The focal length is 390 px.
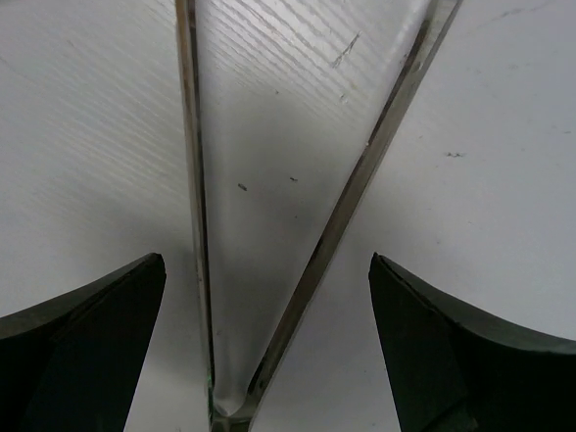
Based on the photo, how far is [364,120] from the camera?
6.28 inches

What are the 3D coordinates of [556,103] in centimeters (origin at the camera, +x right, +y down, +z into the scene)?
(11.3, -4.7, 16.2)

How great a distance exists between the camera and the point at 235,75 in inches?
5.95

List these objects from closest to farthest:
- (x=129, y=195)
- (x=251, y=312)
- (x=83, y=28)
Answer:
(x=83, y=28) < (x=129, y=195) < (x=251, y=312)

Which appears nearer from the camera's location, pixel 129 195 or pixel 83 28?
pixel 83 28

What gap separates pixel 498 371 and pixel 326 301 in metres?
0.125

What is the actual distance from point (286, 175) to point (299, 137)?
0.67 inches

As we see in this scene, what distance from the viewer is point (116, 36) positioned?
0.144 meters

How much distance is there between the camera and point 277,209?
0.555 ft

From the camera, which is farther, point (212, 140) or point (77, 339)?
point (212, 140)

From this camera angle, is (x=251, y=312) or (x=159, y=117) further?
(x=251, y=312)

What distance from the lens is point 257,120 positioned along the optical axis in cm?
15.7

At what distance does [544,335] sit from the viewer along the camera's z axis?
77mm

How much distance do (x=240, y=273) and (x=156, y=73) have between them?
92mm

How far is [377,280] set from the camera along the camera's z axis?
138mm

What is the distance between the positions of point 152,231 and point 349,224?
88mm

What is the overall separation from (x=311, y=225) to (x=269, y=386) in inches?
3.59

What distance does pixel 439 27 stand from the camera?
15.0cm

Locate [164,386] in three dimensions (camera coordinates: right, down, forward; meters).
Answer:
(-0.064, 0.088, 0.196)

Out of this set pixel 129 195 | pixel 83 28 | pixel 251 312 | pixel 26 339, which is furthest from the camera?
pixel 251 312

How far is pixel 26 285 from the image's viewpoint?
6.85 inches

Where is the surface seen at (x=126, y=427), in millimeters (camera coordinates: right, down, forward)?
(-87, 114, 203)

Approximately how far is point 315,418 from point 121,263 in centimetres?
13.2
